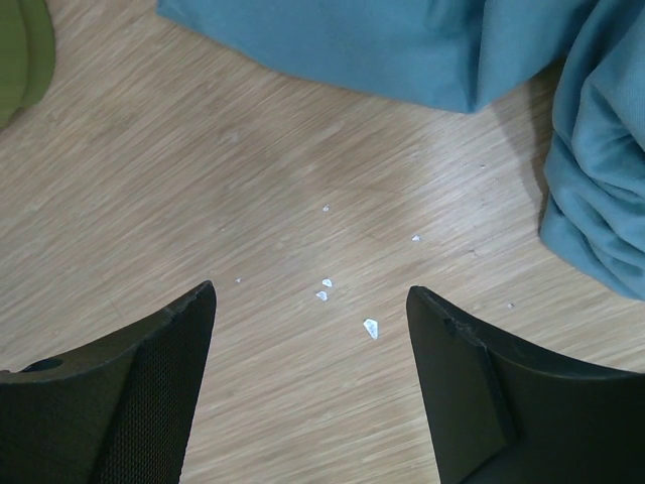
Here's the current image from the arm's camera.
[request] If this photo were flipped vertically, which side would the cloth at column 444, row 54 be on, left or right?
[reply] right
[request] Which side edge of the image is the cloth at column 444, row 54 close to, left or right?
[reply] right
